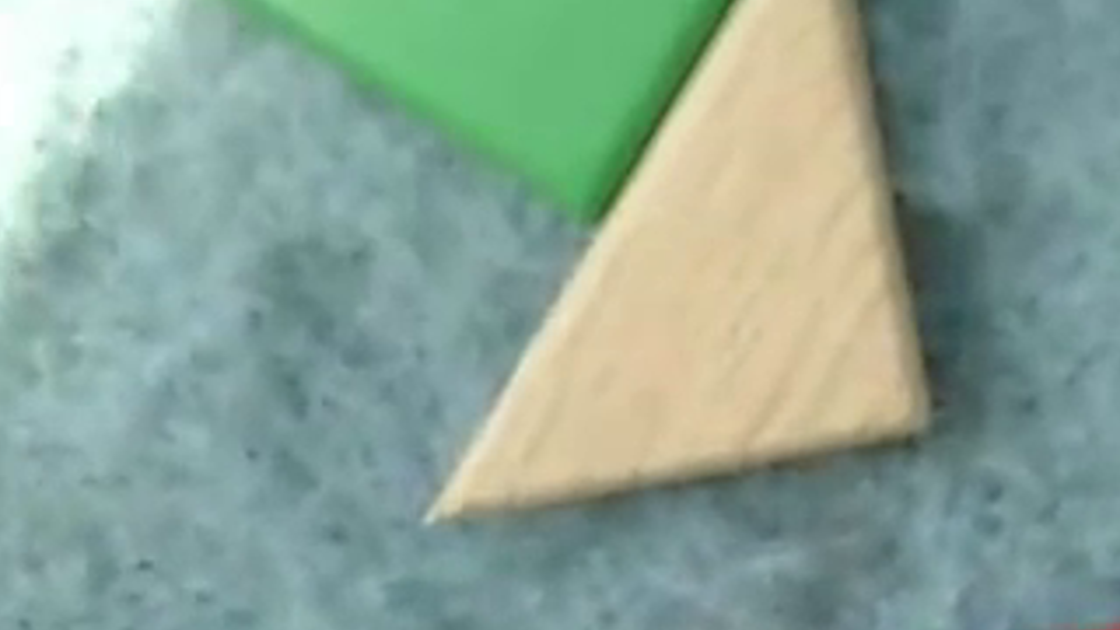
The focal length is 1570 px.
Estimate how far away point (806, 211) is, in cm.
9.7
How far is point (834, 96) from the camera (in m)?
0.10
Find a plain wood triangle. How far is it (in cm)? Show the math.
Pixel: (733, 327)
Opposite edges: (626, 190), (918, 363)
Apparent size = sqrt((918 - 626)^2 + (363 - 190)^2) = 339 px
Actual size ≈ 2.1 cm
Depth = focal length * actual size / apparent size = 1570 * 2.1 / 339 = 9.7 cm
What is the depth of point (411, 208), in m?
0.11
